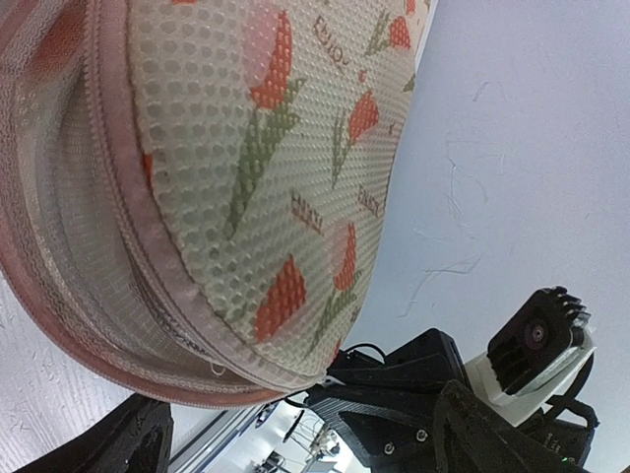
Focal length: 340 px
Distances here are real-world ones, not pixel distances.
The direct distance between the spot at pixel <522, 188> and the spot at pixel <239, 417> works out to 56.7 cm.
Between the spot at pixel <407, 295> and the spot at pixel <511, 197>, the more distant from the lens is the spot at pixel <407, 295>.
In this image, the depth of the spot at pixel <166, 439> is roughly 9.0 cm.
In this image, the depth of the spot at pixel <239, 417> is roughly 37.4 cm.
